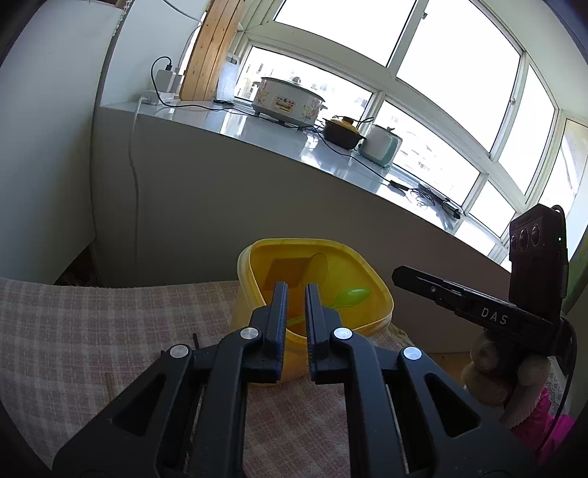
**Pixel column 439, row 176 closer than 30 in to the lens?**
No

**What's the distance from my viewpoint to pixel column 295, row 393?**
Relative to the camera, pixel column 295, row 393 sits at a depth of 8.5 in.

**ok so pixel column 378, row 259 and pixel column 227, row 191, which one is further away from the camera in this shot**
Seen from the camera, of pixel column 378, row 259 and pixel column 227, row 191 the further one is pixel column 378, row 259.

**Can you see whether pixel column 404, row 89 or pixel column 352, row 166 is farther from the camera?**
Measured from the camera, the farther of pixel column 404, row 89 and pixel column 352, row 166 is pixel column 404, row 89.

**Pixel column 304, row 183: less than 7 in from camera?**
No

**Please give distance of pixel column 378, row 259 from pixel column 352, row 166.**
The straight-line distance between pixel column 378, row 259 and pixel column 352, row 166 is 8.7 in.

